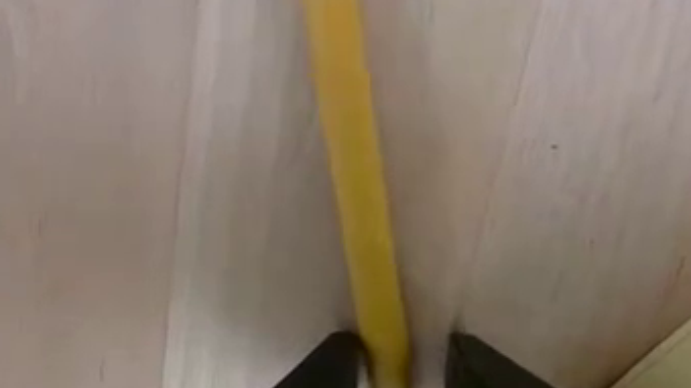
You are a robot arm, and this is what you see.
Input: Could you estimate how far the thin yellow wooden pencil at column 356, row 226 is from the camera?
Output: 9.8 centimeters
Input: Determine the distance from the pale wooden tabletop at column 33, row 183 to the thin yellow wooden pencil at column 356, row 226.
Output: 4.8 centimeters
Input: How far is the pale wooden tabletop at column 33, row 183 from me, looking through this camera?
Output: 9.7 centimeters
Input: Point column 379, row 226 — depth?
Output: 9.8 centimeters
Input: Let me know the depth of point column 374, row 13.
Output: 9.1 centimeters
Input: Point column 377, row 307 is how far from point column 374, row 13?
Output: 4.3 centimeters
